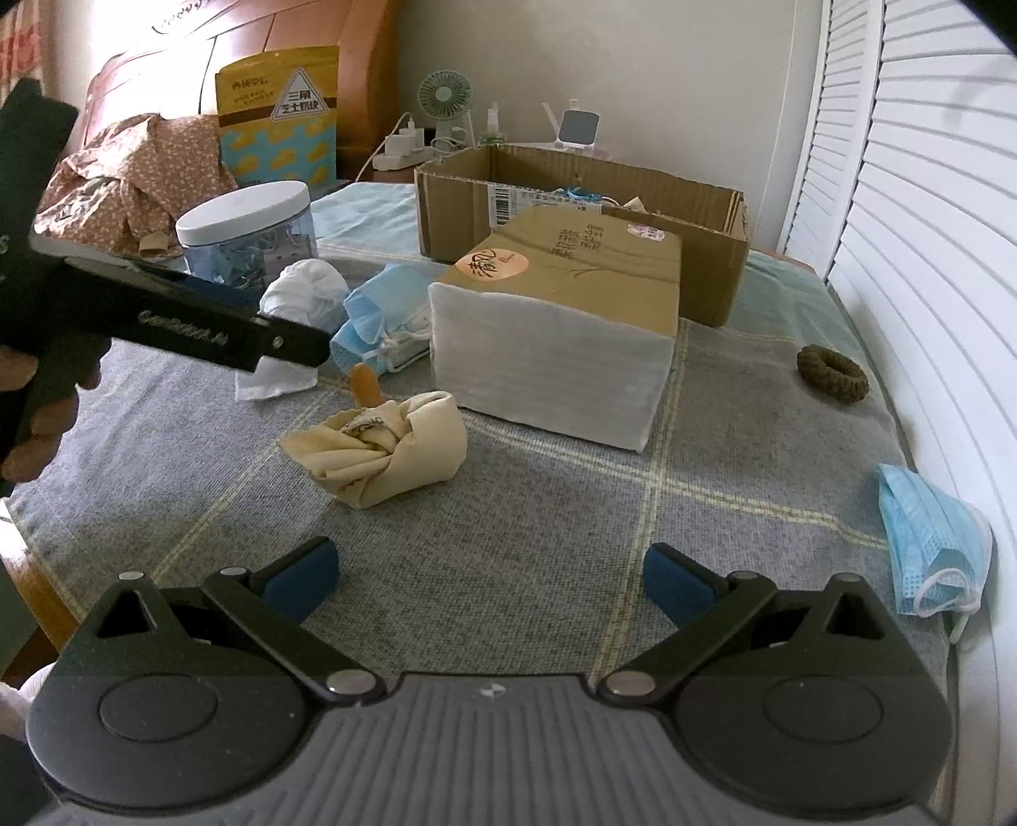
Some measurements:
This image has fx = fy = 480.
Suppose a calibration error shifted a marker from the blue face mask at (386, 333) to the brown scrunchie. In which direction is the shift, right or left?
Right.
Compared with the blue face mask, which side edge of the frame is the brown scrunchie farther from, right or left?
Left.
